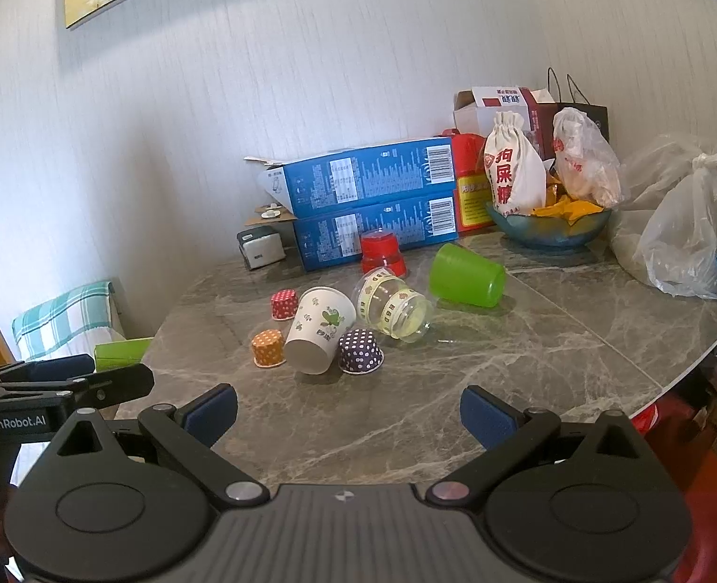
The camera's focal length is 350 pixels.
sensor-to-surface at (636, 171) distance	0.452 metres
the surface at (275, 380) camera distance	0.380 metres
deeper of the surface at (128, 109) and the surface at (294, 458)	the surface at (128, 109)
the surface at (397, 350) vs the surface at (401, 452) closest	the surface at (401, 452)
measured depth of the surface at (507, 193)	0.539 metres
